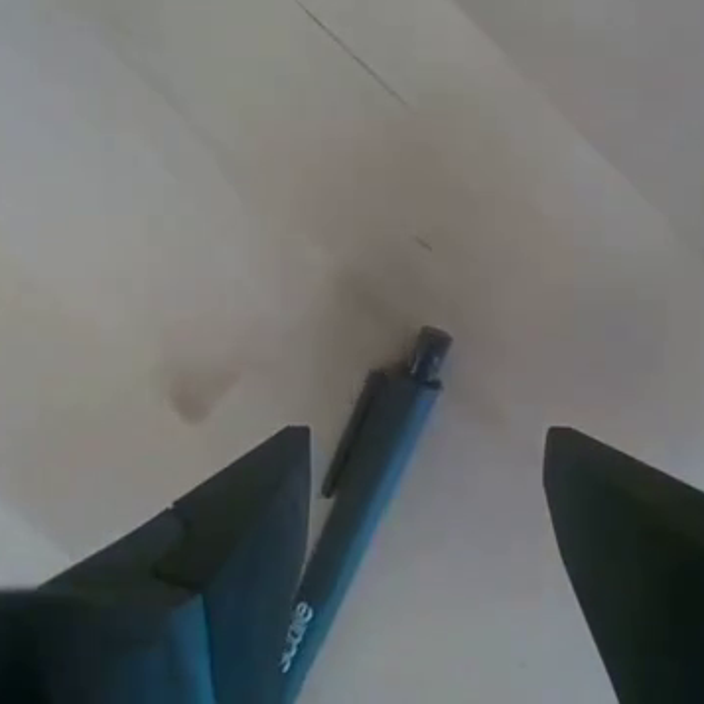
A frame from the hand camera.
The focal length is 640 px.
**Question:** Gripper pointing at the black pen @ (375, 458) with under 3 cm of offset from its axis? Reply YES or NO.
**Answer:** YES.

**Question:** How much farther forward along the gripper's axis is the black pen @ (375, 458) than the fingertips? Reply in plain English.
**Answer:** The black pen @ (375, 458) lies ahead of the gripper tips, along the gripper axis, by 0.016 m.

